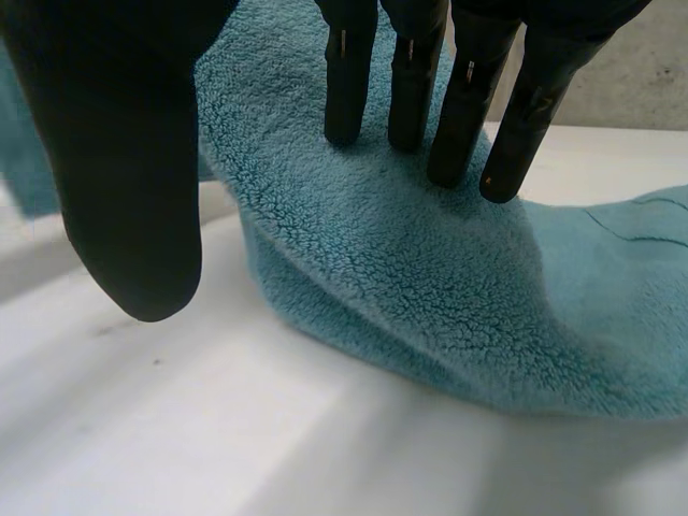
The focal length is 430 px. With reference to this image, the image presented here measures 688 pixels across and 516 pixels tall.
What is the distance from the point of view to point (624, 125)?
2.044ft

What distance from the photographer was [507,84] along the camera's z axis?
0.686m

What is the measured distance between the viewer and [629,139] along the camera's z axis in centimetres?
56.3

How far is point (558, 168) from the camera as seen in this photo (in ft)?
1.547

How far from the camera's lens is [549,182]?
43.4 cm

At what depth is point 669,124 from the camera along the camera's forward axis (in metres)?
0.593

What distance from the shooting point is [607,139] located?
0.571 meters

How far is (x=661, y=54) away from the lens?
56.7 cm

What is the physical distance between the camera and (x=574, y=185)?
16.48 inches
